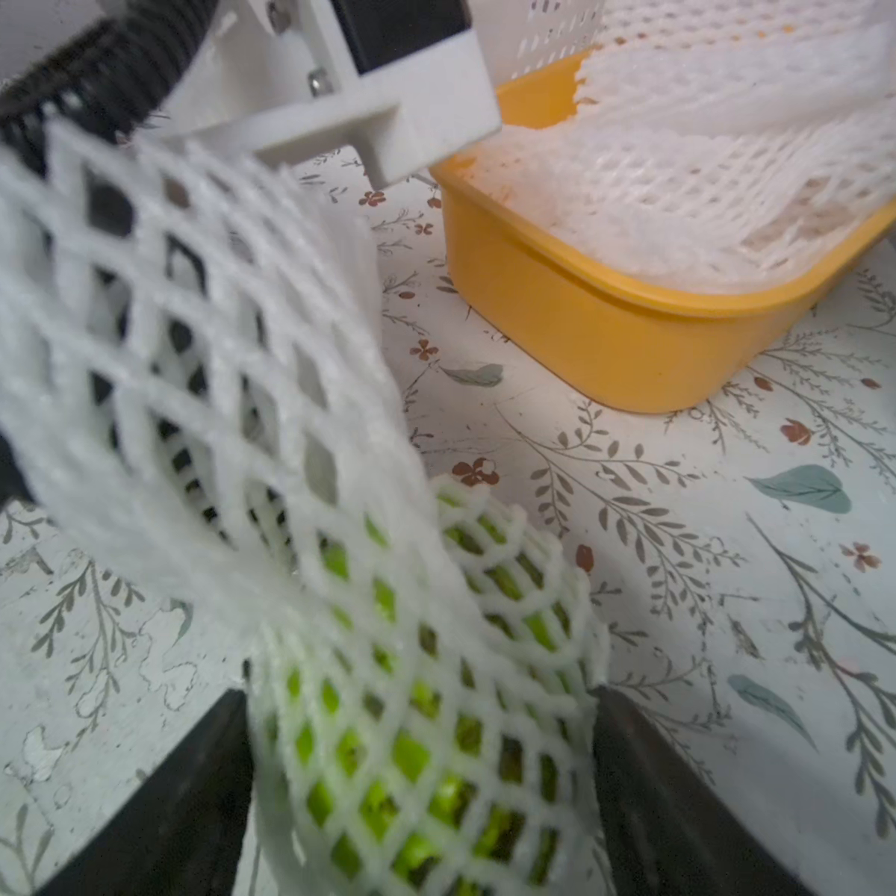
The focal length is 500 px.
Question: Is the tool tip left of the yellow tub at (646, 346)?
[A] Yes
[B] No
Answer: A

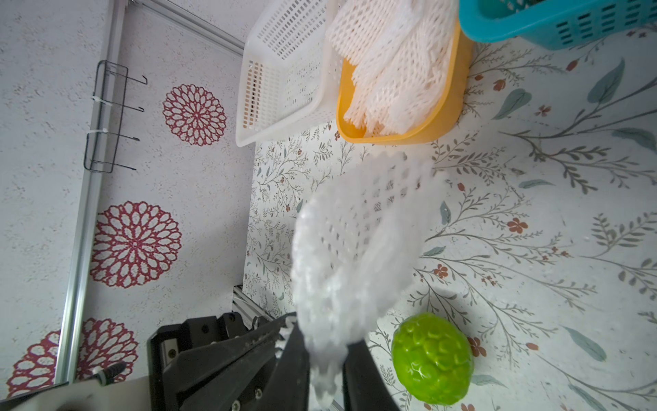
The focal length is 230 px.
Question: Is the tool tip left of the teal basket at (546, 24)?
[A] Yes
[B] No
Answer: A

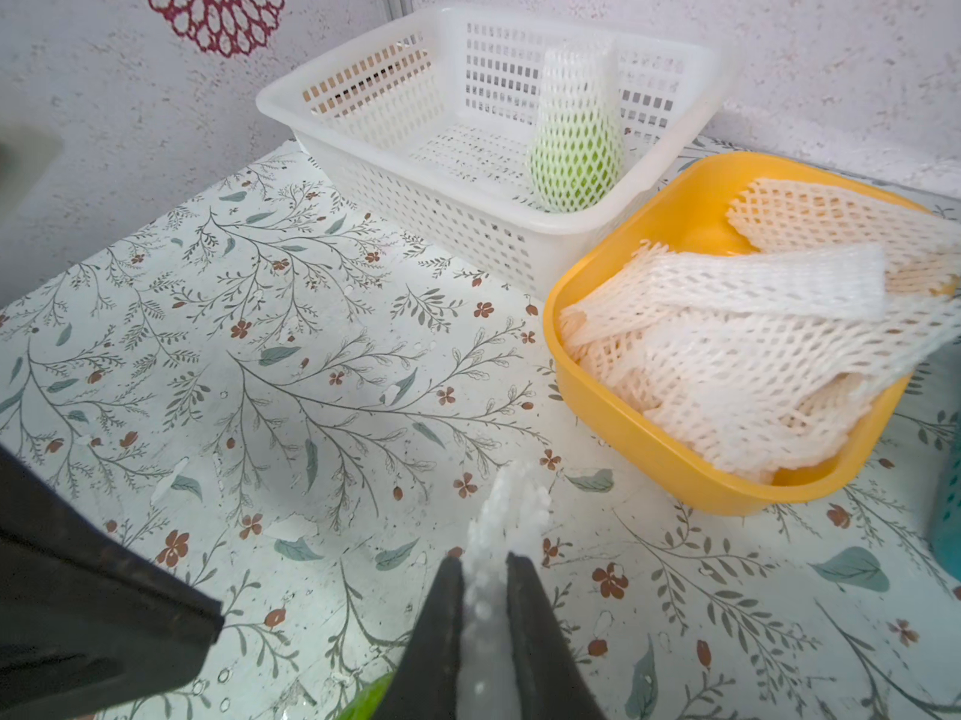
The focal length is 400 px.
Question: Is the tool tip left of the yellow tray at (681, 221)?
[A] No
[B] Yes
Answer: B

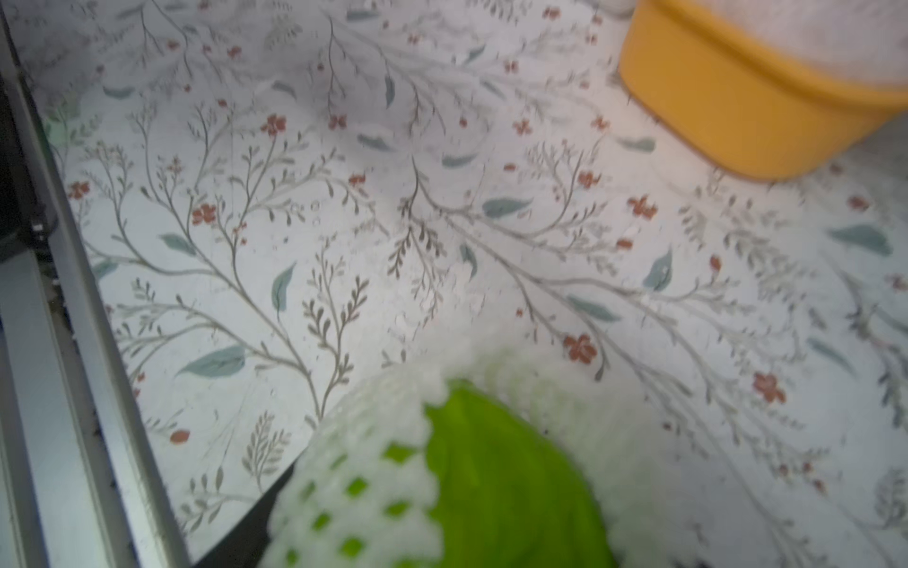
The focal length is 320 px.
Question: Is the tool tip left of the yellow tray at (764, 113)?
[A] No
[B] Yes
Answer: B

